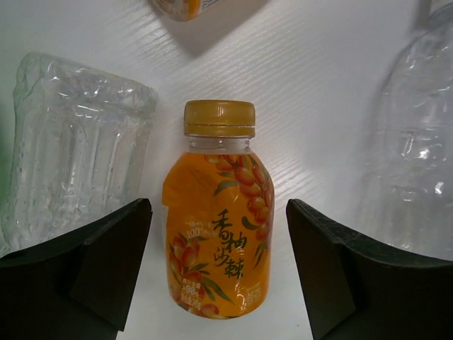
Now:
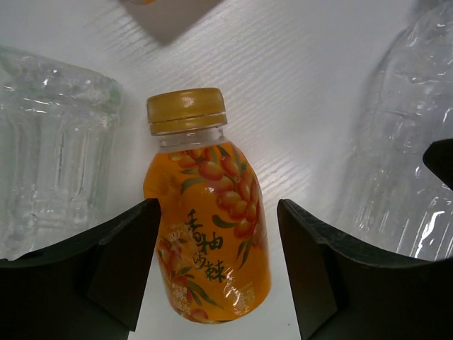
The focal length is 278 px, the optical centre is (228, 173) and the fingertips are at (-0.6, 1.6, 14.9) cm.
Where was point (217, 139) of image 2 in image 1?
[243, 149]
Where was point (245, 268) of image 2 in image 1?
[257, 269]
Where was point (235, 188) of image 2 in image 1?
[262, 195]
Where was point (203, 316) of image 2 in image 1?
[213, 312]
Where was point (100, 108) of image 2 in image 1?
[139, 114]
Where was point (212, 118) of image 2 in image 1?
[242, 129]
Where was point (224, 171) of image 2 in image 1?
[255, 178]
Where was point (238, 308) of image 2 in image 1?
[246, 305]
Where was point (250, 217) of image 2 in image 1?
[268, 223]
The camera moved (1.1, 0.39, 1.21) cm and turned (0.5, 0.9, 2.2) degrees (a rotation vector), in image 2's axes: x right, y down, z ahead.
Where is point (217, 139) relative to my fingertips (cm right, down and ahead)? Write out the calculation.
In image 1: (243, 149)
Lens distortion: small
With the camera's turn undone = (243, 149) rotated by (-0.5, -0.9, -2.2) degrees = (238, 151)
Shift in x = 238 - 217 = 21 px
Pixels from centre = 238 - 228 = 10 px
Depth = (focal length * move right - pixels from centre * move ahead) / shift = (278 * 1.1 - 10 * 1.21) / 21 = (305.8 - 12.1) / 21 = 293.7 / 21 = 14.0 cm
Right of the camera = (x - centre x) * depth / focal length = (217 - 228) * 14.0 / 278 = -0.6 cm
Down from the camera = (y - centre y) * depth / focal length = (139 - 173) * 14.0 / 278 = -1.7 cm
From the fingertips = (right, down, depth) - fingertips = (-0.6, -1.7, 14.0) - (-0.6, 1.6, 14.9) = (0.0, -3.3, -0.9) cm
Between the fingers? no
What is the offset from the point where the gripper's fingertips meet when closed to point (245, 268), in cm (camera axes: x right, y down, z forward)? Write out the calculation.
In image 1: (257, 269)
Lens distortion: too large to triangulate
Depth by eye ≈ 13.5 cm
Right of the camera = (x - centre x) * depth / focal length = (245 - 228) * 13.5 / 278 = 0.8 cm
Down from the camera = (y - centre y) * depth / focal length = (268 - 173) * 13.5 / 278 = 4.6 cm
From the fingertips = (right, down, depth) - fingertips = (0.8, 4.6, 13.5) - (-0.6, 1.6, 14.9) = (1.4, 3.0, -1.4) cm
Between the fingers? maybe
